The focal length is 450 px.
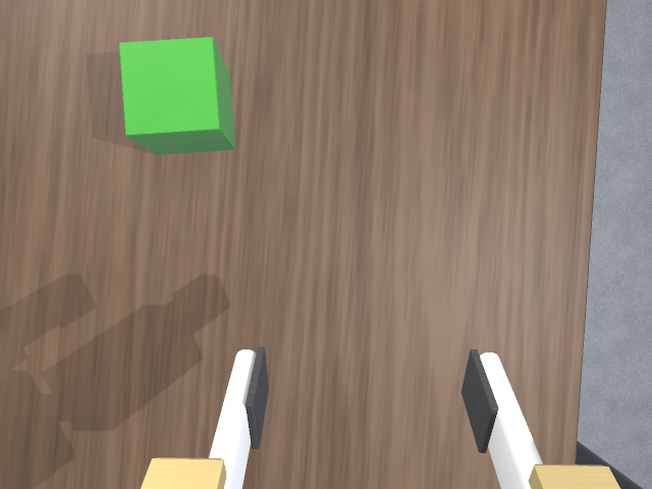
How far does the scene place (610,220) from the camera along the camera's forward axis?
3.871 feet

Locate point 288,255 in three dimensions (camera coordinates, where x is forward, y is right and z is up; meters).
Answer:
(0.319, -0.026, -0.008)

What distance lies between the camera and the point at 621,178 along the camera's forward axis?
1182 mm

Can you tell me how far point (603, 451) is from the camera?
1.173 m

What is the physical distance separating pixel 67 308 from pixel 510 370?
1.032ft

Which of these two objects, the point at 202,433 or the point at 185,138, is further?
the point at 202,433

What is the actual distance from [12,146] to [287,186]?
0.193 meters

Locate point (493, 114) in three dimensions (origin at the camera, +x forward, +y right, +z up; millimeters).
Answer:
(324, 120, 93)

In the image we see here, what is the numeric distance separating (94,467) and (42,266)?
0.144 meters

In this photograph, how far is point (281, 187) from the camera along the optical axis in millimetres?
320

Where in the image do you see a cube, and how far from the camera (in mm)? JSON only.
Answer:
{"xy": [177, 96], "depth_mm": 264}

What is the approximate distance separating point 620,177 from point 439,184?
1.109 metres

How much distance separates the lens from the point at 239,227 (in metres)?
0.319

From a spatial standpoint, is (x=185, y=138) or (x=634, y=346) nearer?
(x=185, y=138)

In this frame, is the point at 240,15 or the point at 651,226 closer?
the point at 240,15

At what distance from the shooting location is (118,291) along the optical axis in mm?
316

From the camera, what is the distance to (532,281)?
32.4 cm

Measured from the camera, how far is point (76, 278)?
0.315m
